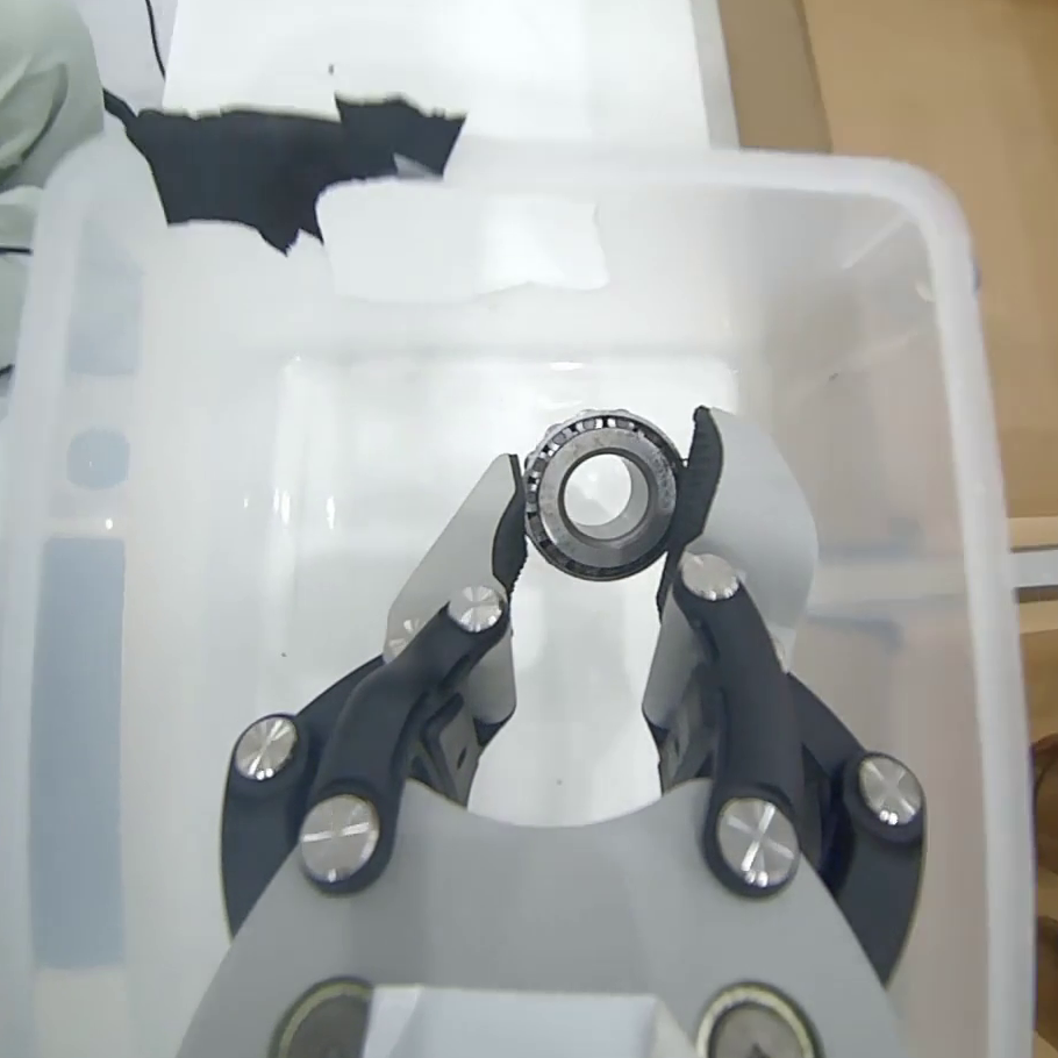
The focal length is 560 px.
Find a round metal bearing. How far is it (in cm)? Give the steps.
Pixel: (620, 545)
Edge pixels: (603, 412), (603, 579)
Apparent size = 579 - 412 = 167 px
Physical size ≈ 3.6 cm
Distance from the camera = focal length * physical size / apparent size = 560 * 3.6 / 167 = 12.1 cm
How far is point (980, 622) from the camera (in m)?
0.109
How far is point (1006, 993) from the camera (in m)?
0.097
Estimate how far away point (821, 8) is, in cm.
24.5
